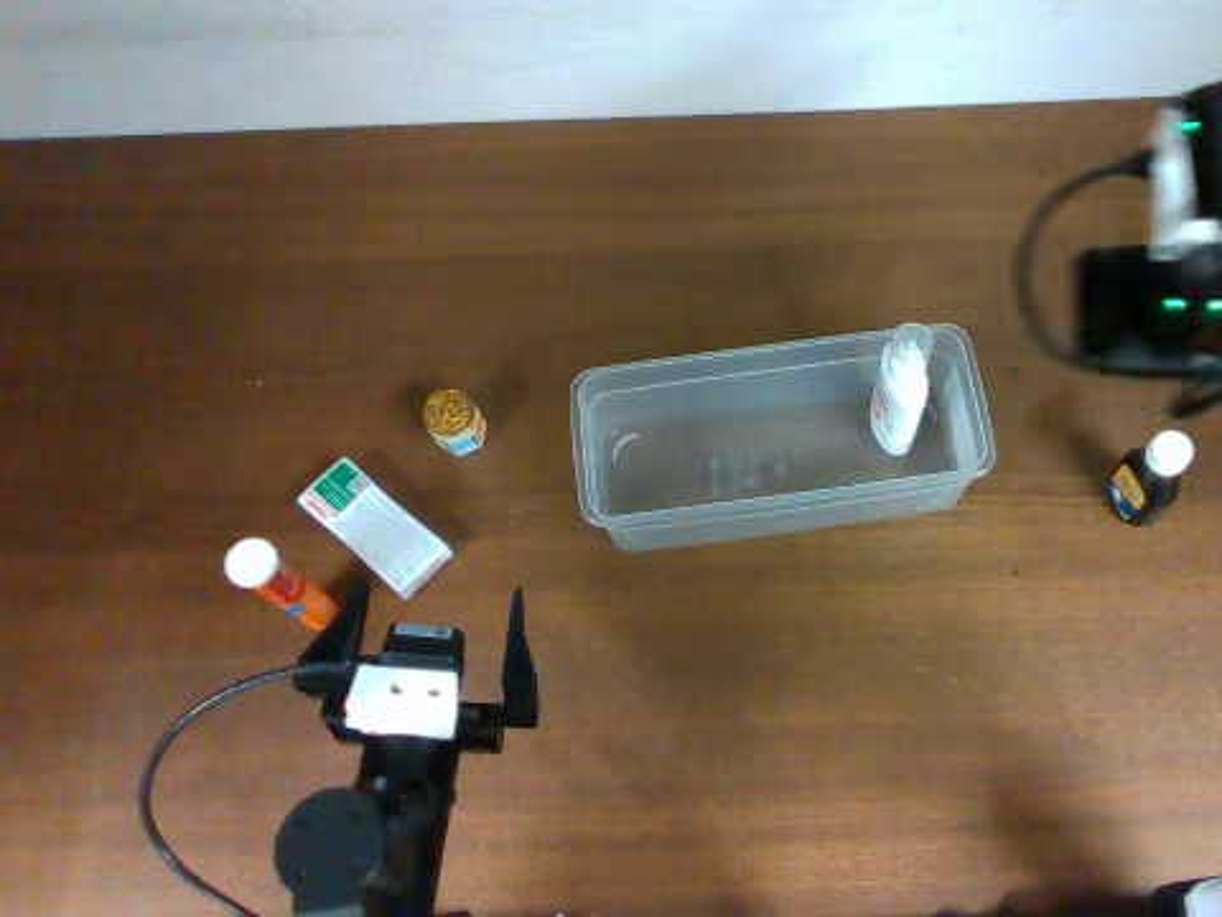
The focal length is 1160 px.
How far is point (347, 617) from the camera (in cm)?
72.4
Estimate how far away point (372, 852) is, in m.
0.586
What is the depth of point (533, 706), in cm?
72.3
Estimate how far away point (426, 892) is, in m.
0.658
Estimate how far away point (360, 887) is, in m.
0.577
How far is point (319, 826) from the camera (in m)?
0.592
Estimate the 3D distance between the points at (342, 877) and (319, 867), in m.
0.013
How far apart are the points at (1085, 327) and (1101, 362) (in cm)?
2.4
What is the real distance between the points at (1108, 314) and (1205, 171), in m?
0.113
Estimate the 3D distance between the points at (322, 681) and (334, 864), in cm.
13.6
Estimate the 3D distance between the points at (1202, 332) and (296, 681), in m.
0.541
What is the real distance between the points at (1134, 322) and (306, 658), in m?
0.518
